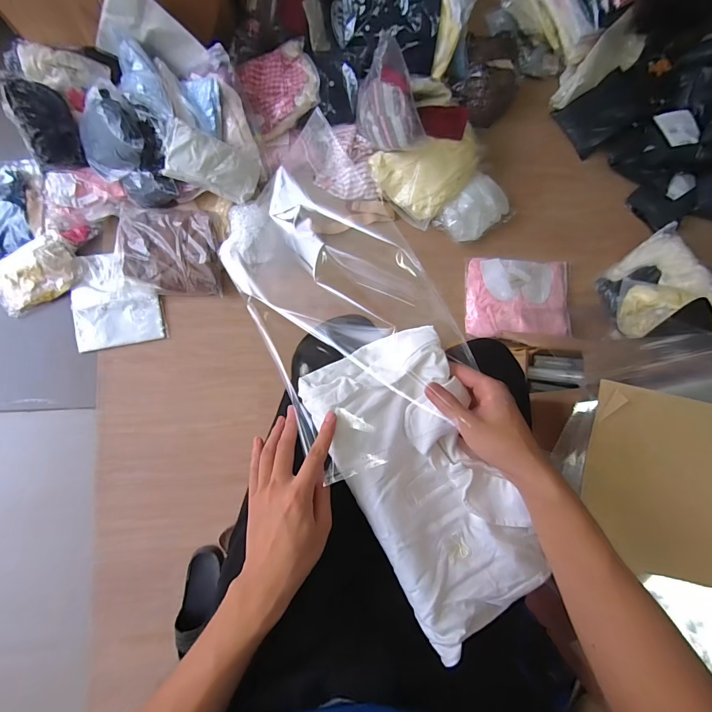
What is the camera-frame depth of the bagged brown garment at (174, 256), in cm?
95.8
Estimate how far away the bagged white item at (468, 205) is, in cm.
107.0
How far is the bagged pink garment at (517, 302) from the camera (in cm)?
105.2
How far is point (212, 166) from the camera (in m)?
0.899
